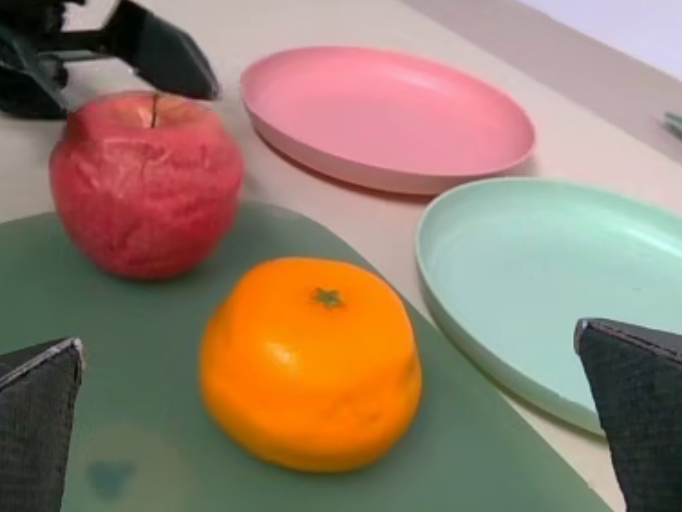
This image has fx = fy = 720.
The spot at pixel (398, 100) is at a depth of 55 cm.
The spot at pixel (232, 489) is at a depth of 23 cm.
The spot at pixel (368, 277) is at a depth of 24 cm.
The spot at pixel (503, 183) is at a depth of 43 cm.
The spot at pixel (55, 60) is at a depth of 33 cm.
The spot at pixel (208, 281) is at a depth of 31 cm.
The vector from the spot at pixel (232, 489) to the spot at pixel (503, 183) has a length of 27 cm.
